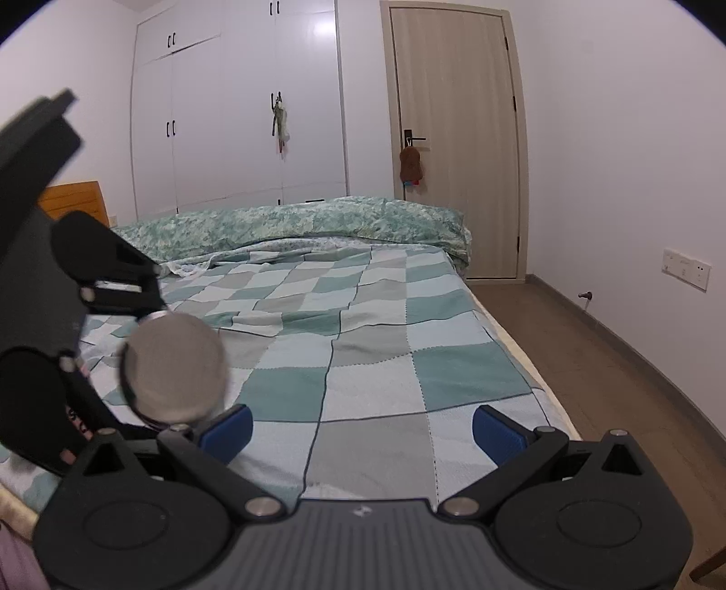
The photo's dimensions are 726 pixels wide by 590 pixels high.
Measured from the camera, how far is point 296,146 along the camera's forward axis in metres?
1.947

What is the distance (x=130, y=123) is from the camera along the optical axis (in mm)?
1824

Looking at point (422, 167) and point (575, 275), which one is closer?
point (575, 275)

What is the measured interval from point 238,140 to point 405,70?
1.210 metres

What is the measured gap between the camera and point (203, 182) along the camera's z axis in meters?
2.051

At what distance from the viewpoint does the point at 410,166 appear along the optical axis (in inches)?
76.55

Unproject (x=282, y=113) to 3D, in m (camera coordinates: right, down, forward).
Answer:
(-0.538, -1.409, 1.847)

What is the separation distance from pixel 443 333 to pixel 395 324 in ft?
0.244

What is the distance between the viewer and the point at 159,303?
184mm

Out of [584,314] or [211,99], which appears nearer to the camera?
[584,314]

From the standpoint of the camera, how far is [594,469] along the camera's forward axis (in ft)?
0.200

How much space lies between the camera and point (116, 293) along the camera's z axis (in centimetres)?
14.7

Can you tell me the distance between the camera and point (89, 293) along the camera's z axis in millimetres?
129

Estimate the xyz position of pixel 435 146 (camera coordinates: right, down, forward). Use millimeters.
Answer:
(454, -1161, 1913)

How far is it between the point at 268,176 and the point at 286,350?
77.83 inches

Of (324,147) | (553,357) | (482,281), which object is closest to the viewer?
(553,357)

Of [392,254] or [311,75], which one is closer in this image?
[392,254]

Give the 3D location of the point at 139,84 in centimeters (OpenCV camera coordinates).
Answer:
(-178.9, -193.6, 168.6)

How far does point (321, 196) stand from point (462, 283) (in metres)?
1.729

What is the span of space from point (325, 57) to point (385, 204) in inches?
58.60

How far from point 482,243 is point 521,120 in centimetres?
93.8

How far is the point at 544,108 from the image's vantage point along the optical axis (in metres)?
1.524

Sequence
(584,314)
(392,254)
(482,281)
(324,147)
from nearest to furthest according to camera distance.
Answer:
(392,254)
(584,314)
(324,147)
(482,281)
